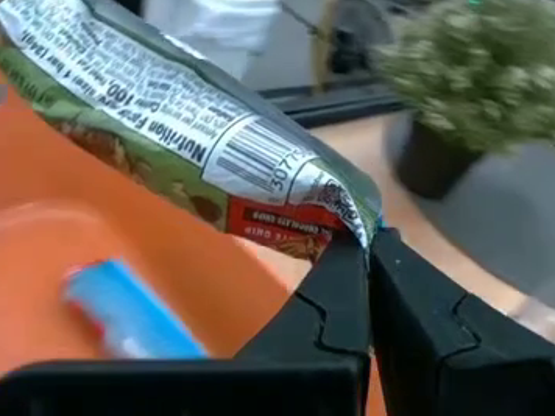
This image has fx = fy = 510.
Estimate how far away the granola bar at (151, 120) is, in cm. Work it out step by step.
Physical size ≈ 3.2 cm
Opposite edges: (121, 169), (195, 53)
Size in the image = √((195 − 121)² + (169 − 53)²) = 138 px
Distance = focal length × physical size ÷ size in the image = 510 × 3.2 ÷ 138 = 11.8 cm
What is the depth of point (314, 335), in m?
0.06
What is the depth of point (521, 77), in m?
0.41
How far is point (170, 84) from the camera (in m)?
0.12
